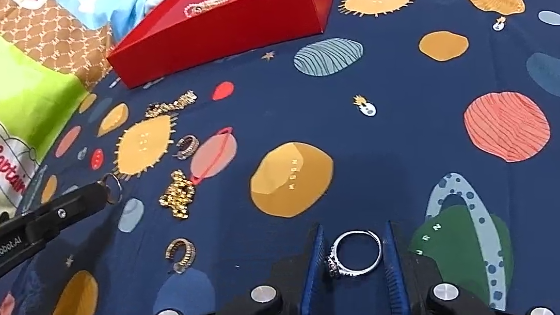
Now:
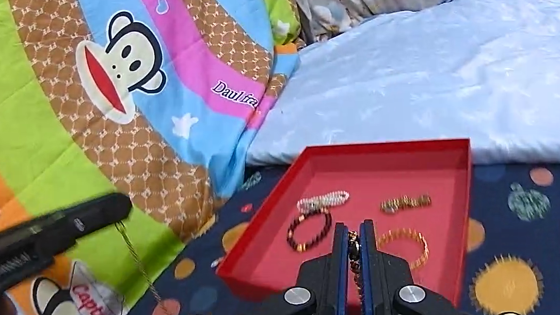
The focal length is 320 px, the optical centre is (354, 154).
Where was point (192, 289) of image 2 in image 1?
[91, 110]
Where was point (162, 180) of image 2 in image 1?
[70, 44]
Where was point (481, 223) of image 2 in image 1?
out of view
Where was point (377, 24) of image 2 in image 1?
out of view
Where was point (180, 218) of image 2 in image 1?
[85, 67]
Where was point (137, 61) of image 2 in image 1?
out of view
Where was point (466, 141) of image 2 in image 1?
out of view
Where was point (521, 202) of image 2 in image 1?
out of view
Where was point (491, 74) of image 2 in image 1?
out of view
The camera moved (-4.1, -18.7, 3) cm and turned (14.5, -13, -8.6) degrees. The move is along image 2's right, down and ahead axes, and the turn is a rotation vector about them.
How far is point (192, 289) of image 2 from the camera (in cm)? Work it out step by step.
Match in image 1: (91, 110)
Lens distortion: too large to triangulate
Depth by eye ≈ 34.7 cm
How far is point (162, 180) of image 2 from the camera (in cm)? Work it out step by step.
Match in image 1: (70, 44)
Lens distortion: too large to triangulate
Depth by eye ≈ 46.5 cm
